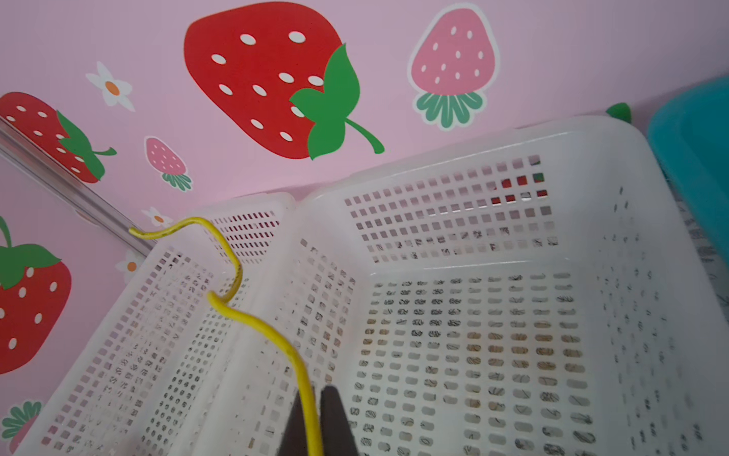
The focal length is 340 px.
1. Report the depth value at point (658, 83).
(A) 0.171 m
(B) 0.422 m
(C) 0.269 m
C
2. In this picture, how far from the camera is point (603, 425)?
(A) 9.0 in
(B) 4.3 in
A
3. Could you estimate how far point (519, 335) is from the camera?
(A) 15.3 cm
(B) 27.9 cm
B
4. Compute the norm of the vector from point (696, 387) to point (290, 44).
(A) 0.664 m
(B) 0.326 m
B
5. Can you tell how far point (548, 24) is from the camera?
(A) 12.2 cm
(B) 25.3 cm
B
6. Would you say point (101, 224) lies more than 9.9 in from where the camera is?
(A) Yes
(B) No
A
